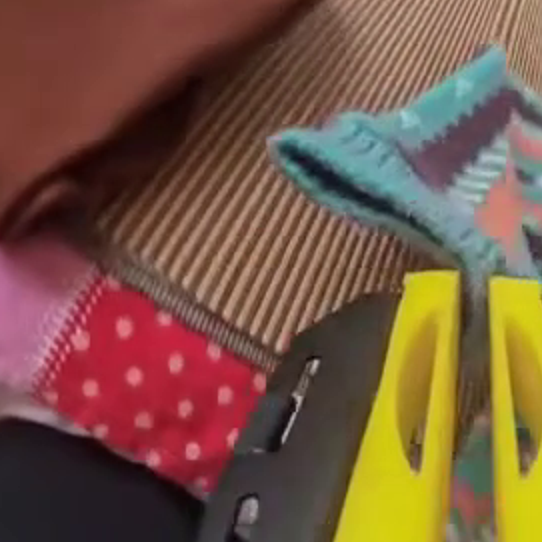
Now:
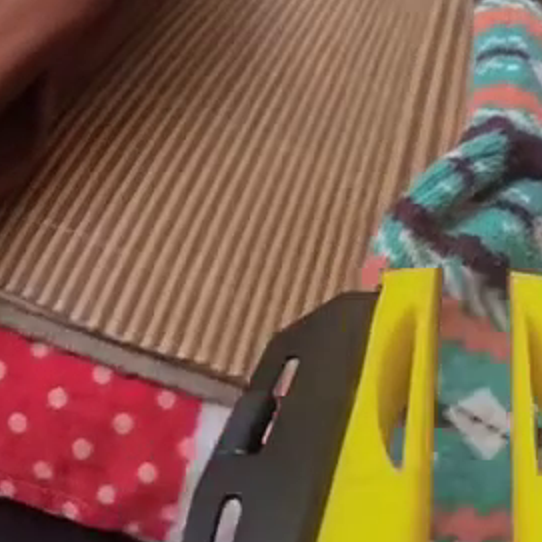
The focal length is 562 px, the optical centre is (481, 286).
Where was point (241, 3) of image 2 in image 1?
[338, 35]
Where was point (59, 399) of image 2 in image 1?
[176, 364]
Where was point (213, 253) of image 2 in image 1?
[305, 265]
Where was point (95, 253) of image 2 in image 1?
[214, 241]
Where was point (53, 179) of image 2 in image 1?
[182, 163]
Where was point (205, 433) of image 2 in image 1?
hidden
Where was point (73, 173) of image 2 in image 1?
[199, 162]
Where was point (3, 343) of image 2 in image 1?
[133, 304]
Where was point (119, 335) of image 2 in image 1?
[229, 318]
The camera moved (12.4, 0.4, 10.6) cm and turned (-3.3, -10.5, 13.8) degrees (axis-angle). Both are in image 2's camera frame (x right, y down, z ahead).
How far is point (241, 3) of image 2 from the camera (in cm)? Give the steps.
In image 1: (338, 35)
Lens distortion: too large to triangulate
Estimated depth ≈ 50.0 cm
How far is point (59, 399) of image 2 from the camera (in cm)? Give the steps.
In image 1: (176, 364)
Lens distortion: too large to triangulate
Estimated depth ≈ 28.1 cm
